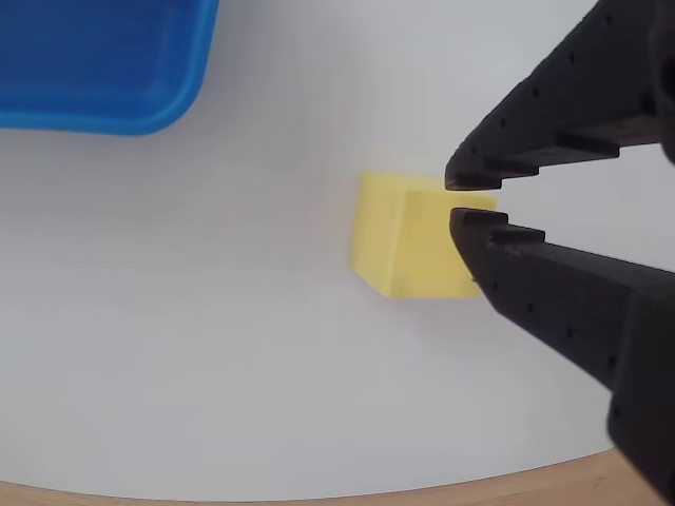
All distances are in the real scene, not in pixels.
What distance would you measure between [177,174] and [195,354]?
0.089 metres

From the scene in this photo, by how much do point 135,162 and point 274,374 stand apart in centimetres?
12.4

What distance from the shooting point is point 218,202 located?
179 mm

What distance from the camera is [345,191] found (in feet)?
0.608

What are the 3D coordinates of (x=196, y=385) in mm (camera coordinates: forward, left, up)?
(187, 57, -55)

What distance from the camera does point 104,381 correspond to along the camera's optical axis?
0.182 meters

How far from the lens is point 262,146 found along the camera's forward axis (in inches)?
6.98

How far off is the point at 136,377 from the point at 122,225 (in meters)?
0.076

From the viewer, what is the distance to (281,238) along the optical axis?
0.184 m

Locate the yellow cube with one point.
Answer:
(406,235)

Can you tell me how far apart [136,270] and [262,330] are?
0.223ft

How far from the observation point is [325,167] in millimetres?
183

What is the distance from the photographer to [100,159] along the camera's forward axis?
0.169 metres

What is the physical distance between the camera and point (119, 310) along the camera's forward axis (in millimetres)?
179

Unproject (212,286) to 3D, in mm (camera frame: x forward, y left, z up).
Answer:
(183, 48, -5)
